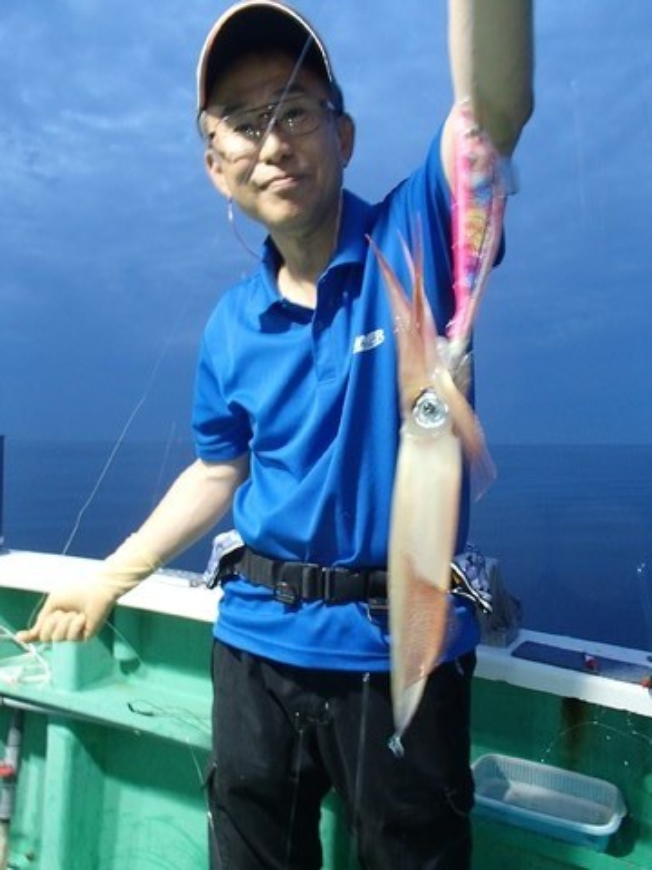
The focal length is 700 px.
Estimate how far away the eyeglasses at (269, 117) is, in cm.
88.0
